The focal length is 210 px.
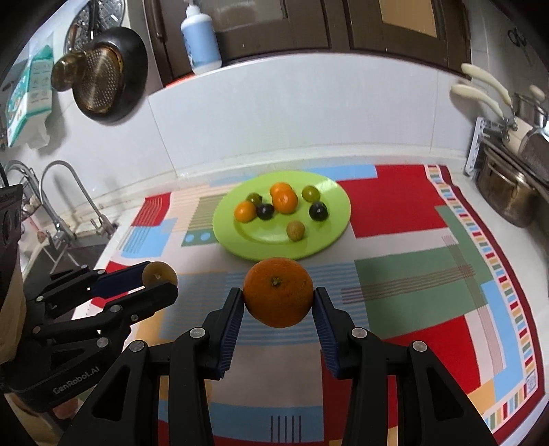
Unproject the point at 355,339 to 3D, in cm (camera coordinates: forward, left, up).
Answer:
(7.2, -3.1, -4.1)

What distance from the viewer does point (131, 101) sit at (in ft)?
0.91

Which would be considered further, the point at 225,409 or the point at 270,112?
the point at 270,112

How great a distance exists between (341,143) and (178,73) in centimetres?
38.0

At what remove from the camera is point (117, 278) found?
121 millimetres

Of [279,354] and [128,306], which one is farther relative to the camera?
[279,354]

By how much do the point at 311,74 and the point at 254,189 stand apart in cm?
24.0

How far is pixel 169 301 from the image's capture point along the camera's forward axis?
12.4 cm

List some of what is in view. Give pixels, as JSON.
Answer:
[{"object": "faucet", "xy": [85, 191]}, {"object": "pan", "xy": [106, 74]}, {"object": "white counter", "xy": [487, 206]}, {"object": "bottle", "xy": [201, 39]}]

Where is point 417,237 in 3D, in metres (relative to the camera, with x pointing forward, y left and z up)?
(0.266, -0.208, -0.002)

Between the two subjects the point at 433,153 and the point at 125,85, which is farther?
the point at 433,153

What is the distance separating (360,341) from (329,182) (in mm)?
322

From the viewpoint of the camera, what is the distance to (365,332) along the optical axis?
75 mm

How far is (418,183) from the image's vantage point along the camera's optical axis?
1.145 feet

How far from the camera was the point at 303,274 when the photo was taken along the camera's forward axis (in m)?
0.12

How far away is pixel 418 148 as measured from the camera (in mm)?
361

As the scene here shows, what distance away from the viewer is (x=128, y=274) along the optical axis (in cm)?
12.7

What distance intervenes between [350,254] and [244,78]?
0.34 metres
